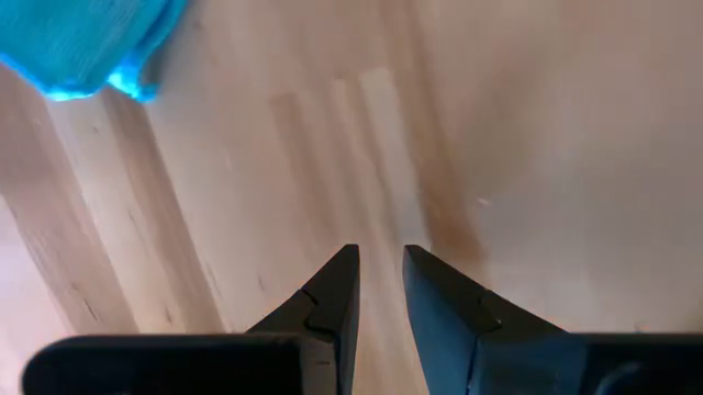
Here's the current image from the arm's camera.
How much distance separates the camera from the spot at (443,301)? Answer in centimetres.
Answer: roughly 7 centimetres
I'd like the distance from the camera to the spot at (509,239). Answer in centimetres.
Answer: roughly 10 centimetres
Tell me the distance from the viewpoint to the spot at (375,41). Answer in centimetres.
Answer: roughly 10 centimetres
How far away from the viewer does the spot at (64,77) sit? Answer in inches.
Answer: roughly 4 inches
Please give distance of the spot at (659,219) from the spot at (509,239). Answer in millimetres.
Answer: roughly 38 millimetres
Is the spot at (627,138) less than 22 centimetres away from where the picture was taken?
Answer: yes
